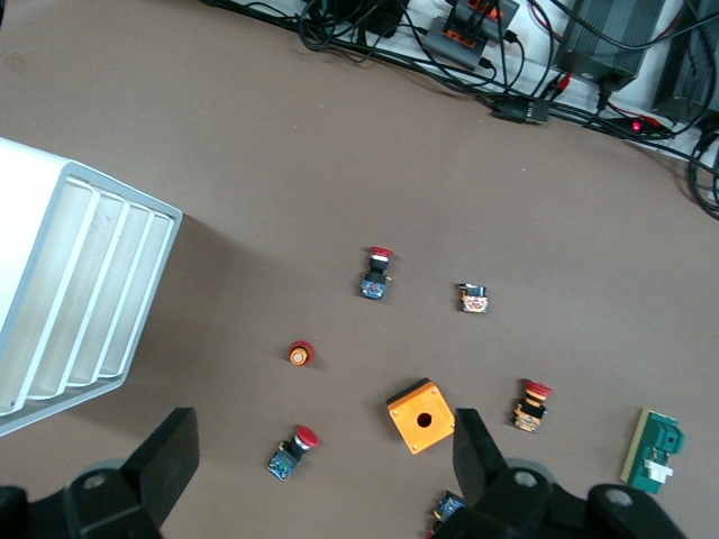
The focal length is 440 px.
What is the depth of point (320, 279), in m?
0.689
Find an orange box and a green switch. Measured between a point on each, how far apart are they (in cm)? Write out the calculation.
Orange box: pixel (422, 418), depth ~ 63.1 cm
Green switch: pixel (657, 440), depth ~ 65.4 cm
Offset across the image ~ 36.3 cm
Depth offset = 65.4 - 63.1 = 2.3 cm
Total distance = sqrt(offset across the image**2 + depth offset**2) = sqrt(36.3**2 + 2.3**2) = 36.4 cm
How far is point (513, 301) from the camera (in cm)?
69.9
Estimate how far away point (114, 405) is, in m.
0.672
